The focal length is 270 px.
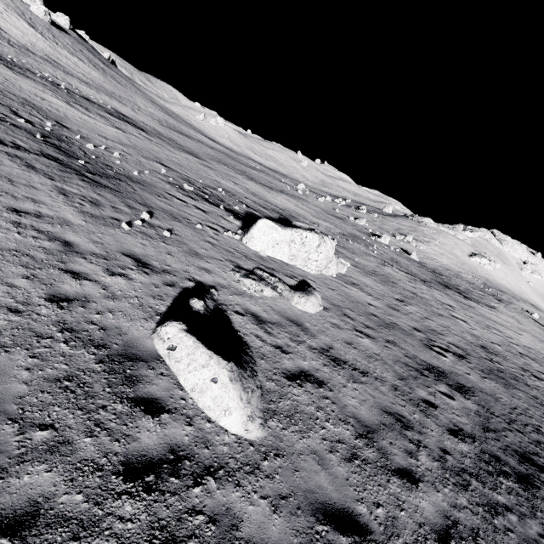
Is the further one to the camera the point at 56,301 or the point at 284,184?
the point at 284,184

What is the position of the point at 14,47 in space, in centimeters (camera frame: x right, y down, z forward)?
(-3323, -2906, 3516)

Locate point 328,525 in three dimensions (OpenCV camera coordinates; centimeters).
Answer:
(93, 416, 446)

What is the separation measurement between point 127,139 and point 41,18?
201 feet

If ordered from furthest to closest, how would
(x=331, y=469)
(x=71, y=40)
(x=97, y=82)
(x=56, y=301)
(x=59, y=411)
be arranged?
(x=71, y=40) → (x=97, y=82) → (x=56, y=301) → (x=331, y=469) → (x=59, y=411)

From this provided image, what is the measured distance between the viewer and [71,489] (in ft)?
11.3

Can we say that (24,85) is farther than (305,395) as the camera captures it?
Yes

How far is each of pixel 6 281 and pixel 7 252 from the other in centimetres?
114

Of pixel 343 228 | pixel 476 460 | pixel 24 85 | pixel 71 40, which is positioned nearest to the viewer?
pixel 476 460

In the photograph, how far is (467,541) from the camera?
5398 mm

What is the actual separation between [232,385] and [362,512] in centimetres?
324

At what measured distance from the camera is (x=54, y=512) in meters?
3.21

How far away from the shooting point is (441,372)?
12.4m

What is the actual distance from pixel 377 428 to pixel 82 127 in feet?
83.5

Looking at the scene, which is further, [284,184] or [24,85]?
[284,184]

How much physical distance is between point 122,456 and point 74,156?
1532cm

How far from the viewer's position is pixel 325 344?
9.62 m

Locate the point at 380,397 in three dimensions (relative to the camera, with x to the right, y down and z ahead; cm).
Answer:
(334, 387, 839)

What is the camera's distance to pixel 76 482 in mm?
3523

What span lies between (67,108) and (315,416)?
96.5ft

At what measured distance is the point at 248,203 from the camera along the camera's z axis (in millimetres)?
24953

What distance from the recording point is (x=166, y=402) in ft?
16.5

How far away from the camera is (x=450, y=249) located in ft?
250
